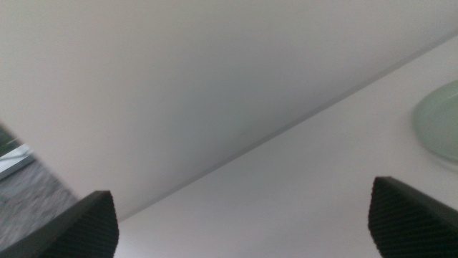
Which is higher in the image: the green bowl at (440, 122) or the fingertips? the green bowl at (440, 122)
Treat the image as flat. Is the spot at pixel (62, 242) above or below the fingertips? below
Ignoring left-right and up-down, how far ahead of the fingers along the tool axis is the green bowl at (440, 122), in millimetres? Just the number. 315
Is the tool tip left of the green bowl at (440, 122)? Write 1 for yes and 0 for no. 1
